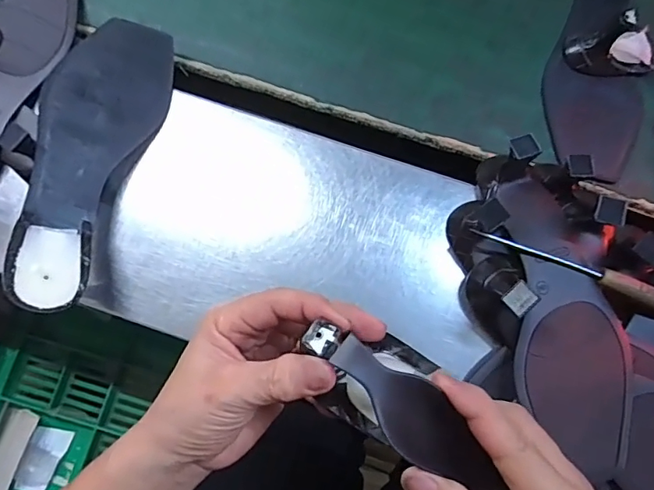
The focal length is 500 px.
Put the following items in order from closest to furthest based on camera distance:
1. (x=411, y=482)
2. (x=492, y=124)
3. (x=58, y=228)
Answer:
(x=411, y=482) < (x=58, y=228) < (x=492, y=124)

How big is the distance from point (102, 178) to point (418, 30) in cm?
30.9

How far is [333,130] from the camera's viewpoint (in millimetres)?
450

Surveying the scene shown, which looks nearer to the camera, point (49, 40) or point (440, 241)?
point (440, 241)

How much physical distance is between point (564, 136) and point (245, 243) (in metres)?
0.296

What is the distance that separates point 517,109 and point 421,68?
97 millimetres

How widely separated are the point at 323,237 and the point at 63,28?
31.3 cm

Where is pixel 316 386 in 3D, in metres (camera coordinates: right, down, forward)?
(-0.005, 0.066, 0.231)

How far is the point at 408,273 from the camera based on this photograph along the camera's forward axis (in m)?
0.400

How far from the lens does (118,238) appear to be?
426 mm

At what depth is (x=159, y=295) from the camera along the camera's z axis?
1.354 feet

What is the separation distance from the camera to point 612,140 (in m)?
0.429

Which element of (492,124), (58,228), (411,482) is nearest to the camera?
(411,482)

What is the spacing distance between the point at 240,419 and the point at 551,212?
0.283m

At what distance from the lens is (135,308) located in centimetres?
41.4

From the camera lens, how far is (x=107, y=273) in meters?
0.425

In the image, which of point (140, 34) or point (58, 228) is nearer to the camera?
point (58, 228)

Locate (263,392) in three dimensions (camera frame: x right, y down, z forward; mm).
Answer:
(-30, 70, 239)

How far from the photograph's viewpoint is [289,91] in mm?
468

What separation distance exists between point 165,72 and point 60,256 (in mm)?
182

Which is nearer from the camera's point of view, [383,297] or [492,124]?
[383,297]

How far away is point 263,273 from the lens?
409 millimetres

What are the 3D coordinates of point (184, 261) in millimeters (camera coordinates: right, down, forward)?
(-115, 14, 415)
